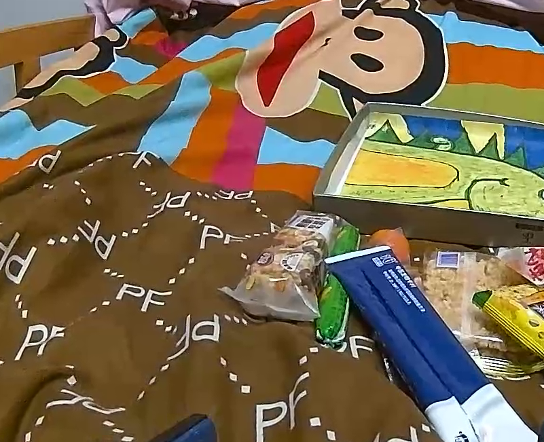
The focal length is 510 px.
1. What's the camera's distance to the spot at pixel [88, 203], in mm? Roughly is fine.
353 millimetres
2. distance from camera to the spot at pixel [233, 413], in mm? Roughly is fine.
218 millimetres
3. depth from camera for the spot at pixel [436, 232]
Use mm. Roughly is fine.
409 millimetres
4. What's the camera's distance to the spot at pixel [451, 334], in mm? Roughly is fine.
257 millimetres
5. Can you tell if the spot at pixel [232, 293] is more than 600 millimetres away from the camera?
no
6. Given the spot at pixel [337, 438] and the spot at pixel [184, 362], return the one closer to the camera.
the spot at pixel [337, 438]
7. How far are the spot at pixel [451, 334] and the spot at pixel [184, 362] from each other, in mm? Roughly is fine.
143 millimetres
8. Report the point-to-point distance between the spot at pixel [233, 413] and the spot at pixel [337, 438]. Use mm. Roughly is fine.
54 millimetres
